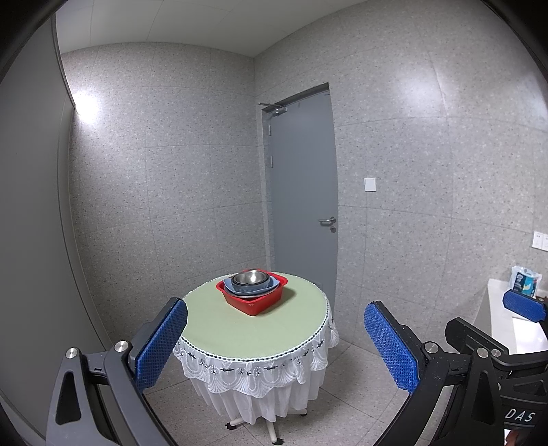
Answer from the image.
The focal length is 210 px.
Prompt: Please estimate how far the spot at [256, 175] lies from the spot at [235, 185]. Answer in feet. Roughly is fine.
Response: 1

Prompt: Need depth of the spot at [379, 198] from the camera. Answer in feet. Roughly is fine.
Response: 4

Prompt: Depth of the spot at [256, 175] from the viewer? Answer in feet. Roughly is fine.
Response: 7

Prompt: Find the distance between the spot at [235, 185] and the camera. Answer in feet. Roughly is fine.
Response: 6

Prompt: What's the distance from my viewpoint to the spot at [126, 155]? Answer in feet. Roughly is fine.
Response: 4

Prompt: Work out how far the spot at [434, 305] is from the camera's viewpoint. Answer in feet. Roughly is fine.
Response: 3

